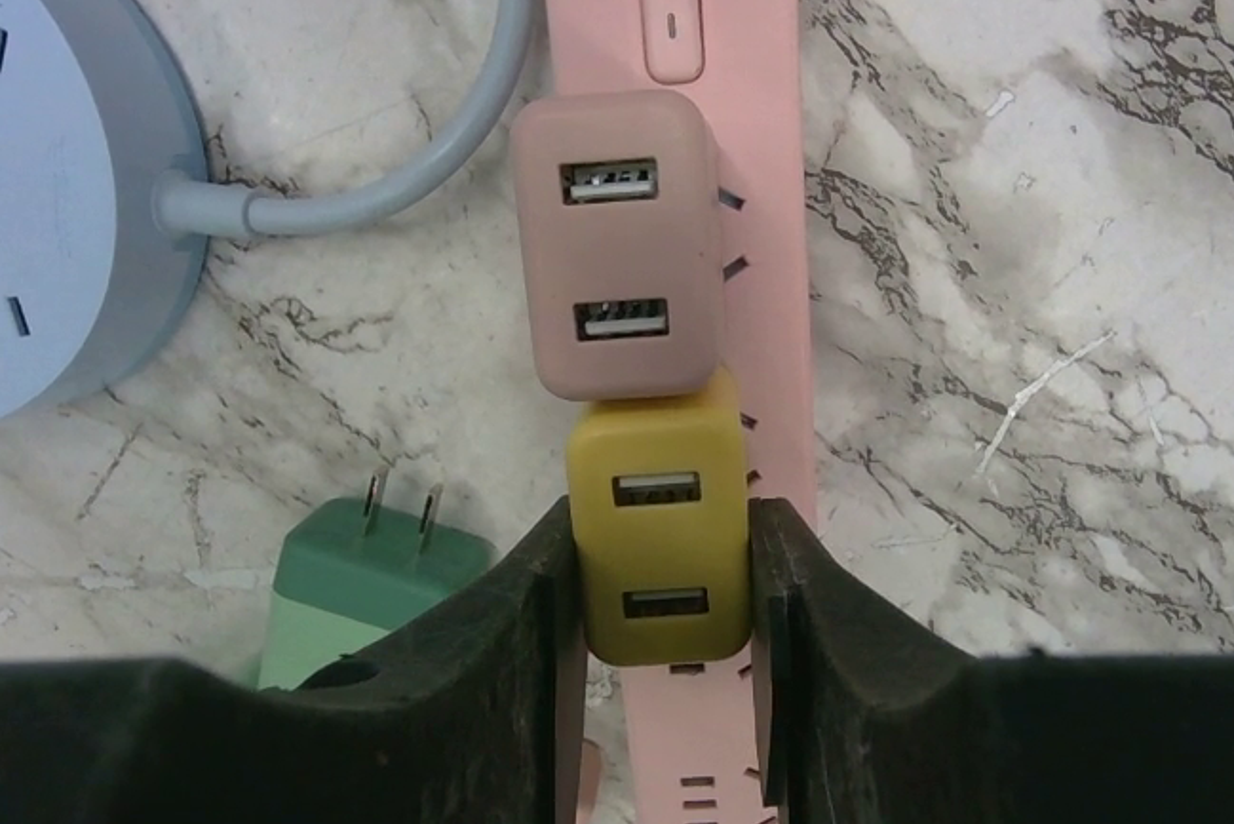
Query: After a 90-degree clockwise rotation of the image, is the teal two-prong plug located at 373,564 positioned below or above the pink power strip located at 670,14?
Result: above
Query: Measuring distance in pixels from the image's bottom edge, which of the teal two-prong plug located at 373,564 or the pink power strip located at 670,14 is farther?
Result: the pink power strip
Query: Approaching the teal two-prong plug located at 373,564 to sweep it apart from the pink power strip located at 670,14: come at it from the left or right, in camera terms?
Result: right
Query: Should the photographer's focus distance for the yellow USB plug located at 655,450 be set farther or nearer compared with that for the teal two-prong plug located at 373,564?
Result: nearer
Query: With y growing downward, would a filter keeping objects whose y is greater than the y of the teal two-prong plug located at 373,564 keep the pink power strip located at 670,14?
Result: no
